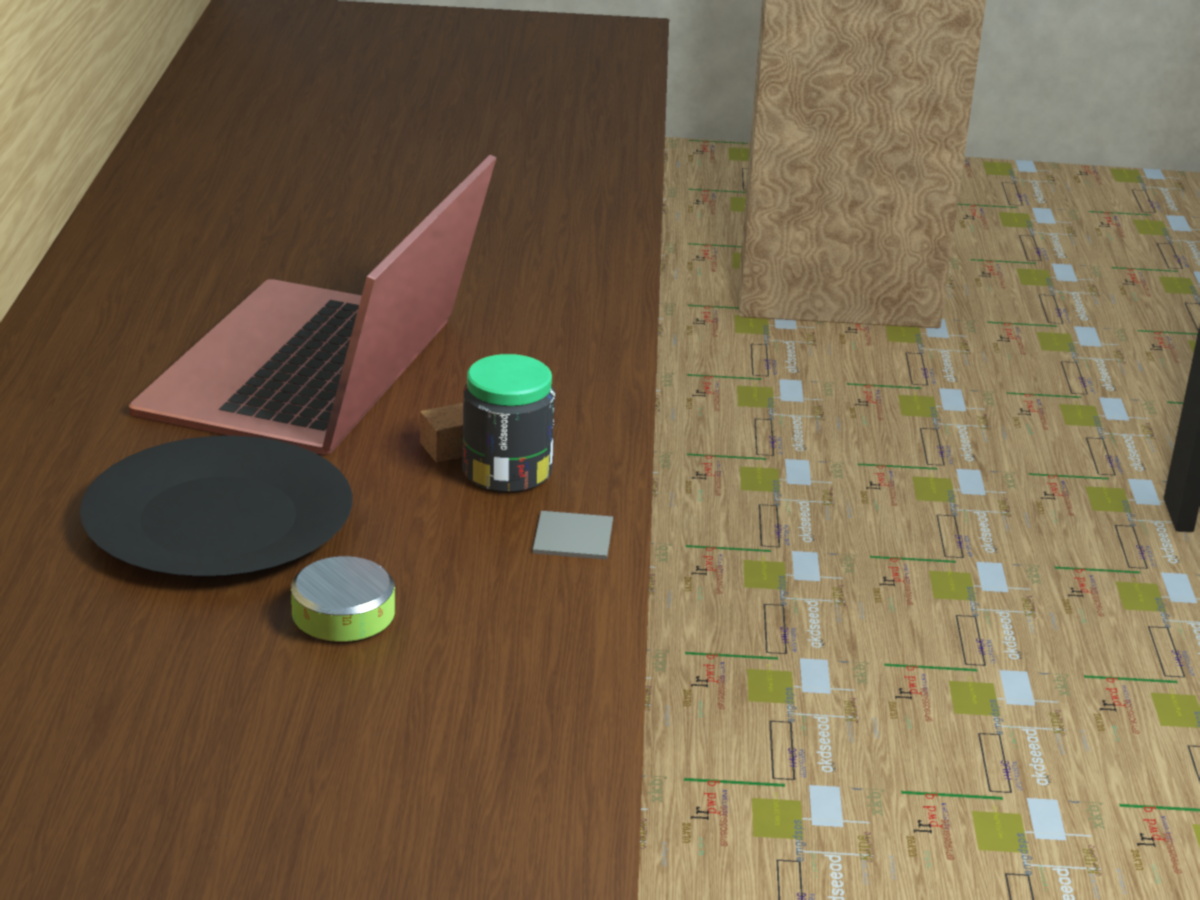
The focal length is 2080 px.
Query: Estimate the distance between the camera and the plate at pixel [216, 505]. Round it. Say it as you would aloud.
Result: one hundred eighty-eight centimetres
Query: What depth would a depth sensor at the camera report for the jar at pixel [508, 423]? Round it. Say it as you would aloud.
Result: one hundred eighty-nine centimetres
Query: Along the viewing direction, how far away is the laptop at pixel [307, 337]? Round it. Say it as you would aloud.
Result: two hundred sixteen centimetres
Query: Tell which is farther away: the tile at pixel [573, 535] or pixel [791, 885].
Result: pixel [791, 885]
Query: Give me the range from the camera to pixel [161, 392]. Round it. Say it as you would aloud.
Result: two hundred four centimetres
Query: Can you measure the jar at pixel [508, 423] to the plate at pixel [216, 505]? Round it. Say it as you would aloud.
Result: twenty-seven centimetres
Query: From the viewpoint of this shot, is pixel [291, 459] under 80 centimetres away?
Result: no
